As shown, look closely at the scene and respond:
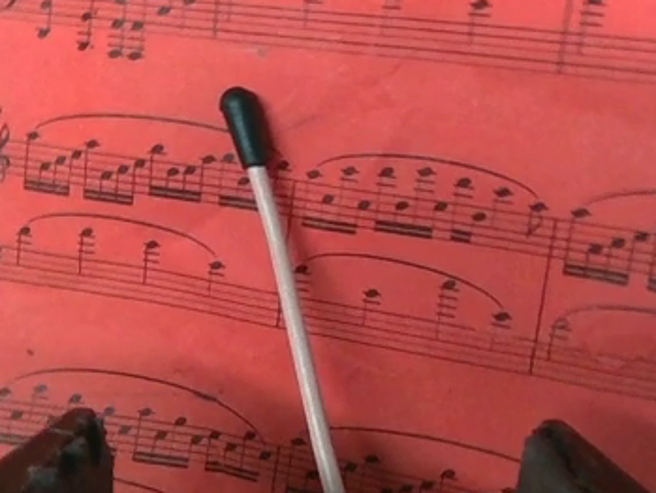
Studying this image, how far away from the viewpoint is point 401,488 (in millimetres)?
127

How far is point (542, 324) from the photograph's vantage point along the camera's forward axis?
0.115m

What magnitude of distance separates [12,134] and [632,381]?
0.115 m

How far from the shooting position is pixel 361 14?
11.3 centimetres

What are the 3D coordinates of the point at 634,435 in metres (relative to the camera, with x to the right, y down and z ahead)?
(0.047, 0.029, 0.116)

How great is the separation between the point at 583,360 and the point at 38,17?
0.359 ft

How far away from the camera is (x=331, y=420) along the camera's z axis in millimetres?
129

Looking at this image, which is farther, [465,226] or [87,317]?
[87,317]

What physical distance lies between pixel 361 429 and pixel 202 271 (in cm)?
3.9

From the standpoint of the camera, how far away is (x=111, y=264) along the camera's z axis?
13.4 cm

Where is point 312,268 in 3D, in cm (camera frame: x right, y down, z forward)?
(-0.3, 0.3, 12.3)

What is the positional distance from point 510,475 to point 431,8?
75mm

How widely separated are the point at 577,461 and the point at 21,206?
106mm

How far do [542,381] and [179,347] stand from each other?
0.063 meters

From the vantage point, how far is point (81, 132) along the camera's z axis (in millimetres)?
130

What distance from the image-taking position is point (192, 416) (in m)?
0.136

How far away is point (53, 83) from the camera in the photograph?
13.0 cm

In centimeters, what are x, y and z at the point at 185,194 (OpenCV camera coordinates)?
(-2.5, -0.9, 12.8)

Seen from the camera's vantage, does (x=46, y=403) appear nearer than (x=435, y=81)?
No

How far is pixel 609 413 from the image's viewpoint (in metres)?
0.116

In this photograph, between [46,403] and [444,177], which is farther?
[46,403]
